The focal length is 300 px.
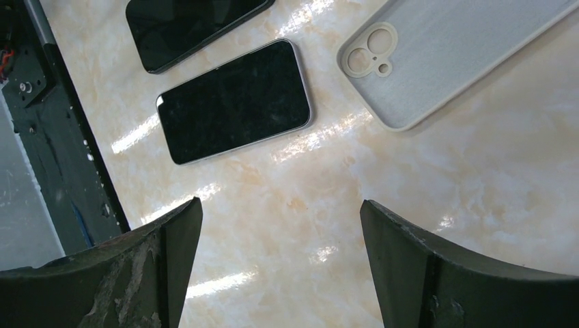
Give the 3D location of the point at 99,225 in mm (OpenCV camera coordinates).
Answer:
(-230, 71, 354)

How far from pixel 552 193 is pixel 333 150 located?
13.8 cm

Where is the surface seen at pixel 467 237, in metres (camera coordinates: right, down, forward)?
(0.120, 0.048, 0.198)

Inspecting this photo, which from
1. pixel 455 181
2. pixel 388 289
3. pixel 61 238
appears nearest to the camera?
pixel 388 289

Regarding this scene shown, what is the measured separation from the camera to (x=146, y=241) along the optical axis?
0.091 m

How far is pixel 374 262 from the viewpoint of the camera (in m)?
0.128

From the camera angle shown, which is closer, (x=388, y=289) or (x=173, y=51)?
(x=388, y=289)

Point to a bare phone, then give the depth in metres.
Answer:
[235, 99], 0.246 metres

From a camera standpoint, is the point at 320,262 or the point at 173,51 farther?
the point at 173,51

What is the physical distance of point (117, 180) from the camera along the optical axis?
0.333 meters

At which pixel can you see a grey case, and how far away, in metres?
(444, 55), 0.189 metres

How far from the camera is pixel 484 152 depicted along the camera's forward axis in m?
0.187

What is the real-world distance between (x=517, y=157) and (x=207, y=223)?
25.3cm

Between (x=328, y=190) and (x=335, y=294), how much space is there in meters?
0.087

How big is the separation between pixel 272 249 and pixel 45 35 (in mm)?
367

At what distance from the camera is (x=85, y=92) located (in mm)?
335

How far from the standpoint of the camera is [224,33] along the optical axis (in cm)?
24.8

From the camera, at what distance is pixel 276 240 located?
25.9 cm

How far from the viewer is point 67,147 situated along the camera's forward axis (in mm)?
357
